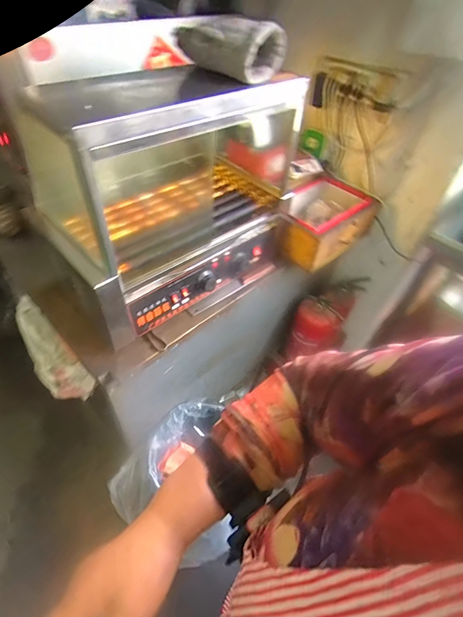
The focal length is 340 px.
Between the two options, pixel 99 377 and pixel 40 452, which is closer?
pixel 99 377

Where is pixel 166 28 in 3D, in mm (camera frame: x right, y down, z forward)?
(-158, -683, 827)

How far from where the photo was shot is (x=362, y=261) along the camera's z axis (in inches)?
50.81

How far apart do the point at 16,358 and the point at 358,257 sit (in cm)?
149.6

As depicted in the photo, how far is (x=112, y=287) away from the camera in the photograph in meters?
0.646

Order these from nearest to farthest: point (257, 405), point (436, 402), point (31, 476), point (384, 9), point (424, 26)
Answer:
point (436, 402)
point (257, 405)
point (424, 26)
point (384, 9)
point (31, 476)

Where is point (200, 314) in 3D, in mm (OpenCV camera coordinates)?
(-82, 16, 885)

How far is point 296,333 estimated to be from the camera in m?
1.286

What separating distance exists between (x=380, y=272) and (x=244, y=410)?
1139mm

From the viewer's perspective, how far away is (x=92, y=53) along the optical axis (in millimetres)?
846

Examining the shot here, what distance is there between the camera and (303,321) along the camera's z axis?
1260 millimetres

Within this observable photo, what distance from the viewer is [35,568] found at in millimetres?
1042

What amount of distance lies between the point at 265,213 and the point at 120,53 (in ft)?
1.776

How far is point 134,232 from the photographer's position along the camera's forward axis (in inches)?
30.74

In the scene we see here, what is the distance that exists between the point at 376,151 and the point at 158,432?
3.520 ft

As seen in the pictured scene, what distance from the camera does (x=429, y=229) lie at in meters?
1.100

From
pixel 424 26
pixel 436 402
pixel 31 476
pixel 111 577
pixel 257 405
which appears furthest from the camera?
pixel 31 476

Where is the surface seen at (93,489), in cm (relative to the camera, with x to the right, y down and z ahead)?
(-49.4, 64.6, 120.9)

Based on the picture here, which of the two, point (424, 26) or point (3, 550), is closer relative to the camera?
point (424, 26)

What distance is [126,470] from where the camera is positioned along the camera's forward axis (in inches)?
39.38

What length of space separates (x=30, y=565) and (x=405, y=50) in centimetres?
171.4

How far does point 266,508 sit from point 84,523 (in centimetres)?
111.3

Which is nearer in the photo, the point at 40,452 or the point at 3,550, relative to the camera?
the point at 3,550
